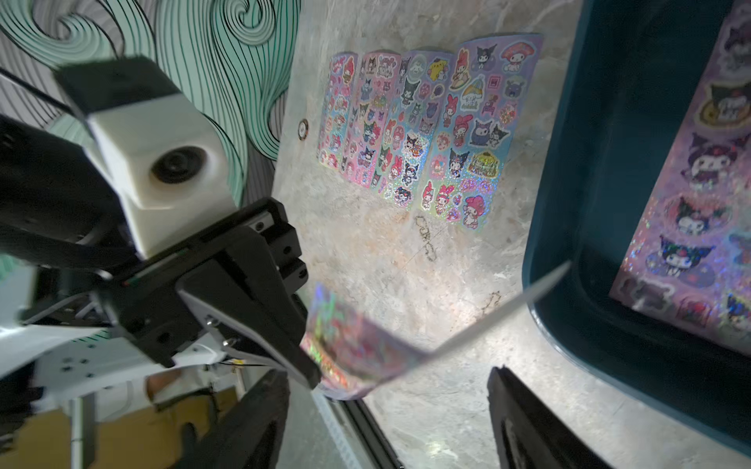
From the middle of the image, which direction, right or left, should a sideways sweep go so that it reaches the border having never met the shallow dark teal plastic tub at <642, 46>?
Left.
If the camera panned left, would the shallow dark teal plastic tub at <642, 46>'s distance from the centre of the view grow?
Yes.
